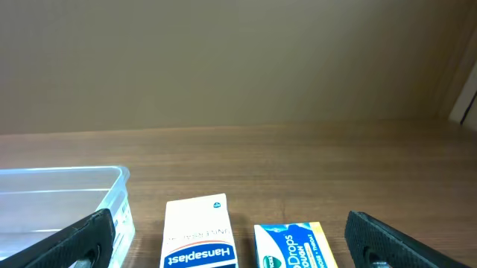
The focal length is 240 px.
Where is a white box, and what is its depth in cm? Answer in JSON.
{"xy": [197, 242], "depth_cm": 26.5}
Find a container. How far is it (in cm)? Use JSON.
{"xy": [50, 196], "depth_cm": 31.5}
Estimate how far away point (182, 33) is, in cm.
54.0
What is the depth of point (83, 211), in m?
0.323
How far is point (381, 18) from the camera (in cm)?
52.6
